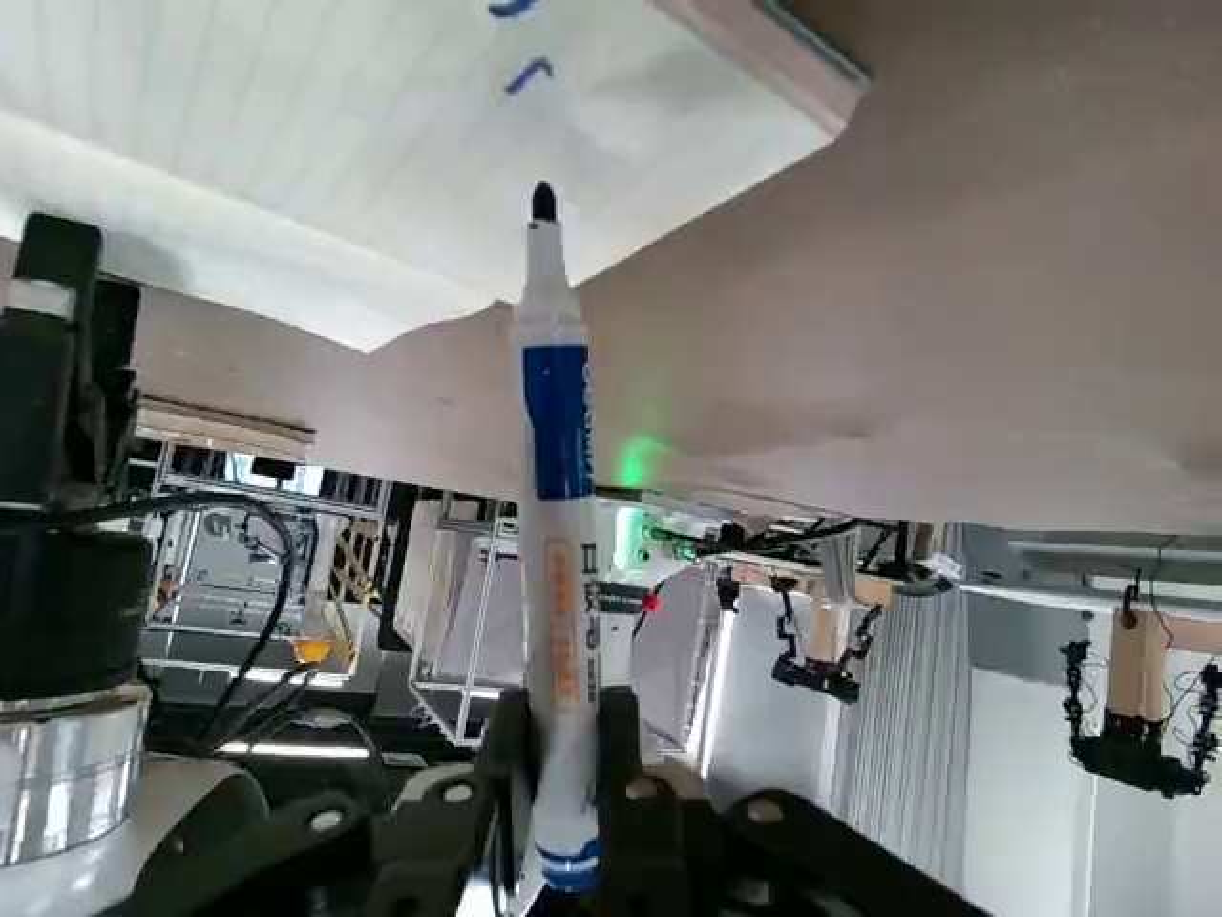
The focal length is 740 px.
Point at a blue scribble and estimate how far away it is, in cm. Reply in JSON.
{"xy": [541, 65], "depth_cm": 12.6}
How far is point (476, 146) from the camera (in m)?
0.154
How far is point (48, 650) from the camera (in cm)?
26.3
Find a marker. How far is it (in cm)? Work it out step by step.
Pixel: (558, 545)
Opposite edges: (520, 539), (594, 536)
Apparent size = √((594 − 520)² + (539 − 536)²) = 74 px
Real size ≈ 1.4 cm
Distance = focal length × real size ÷ apparent size = 740 × 1.4 ÷ 74 = 14.0 cm
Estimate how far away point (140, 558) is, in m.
0.296
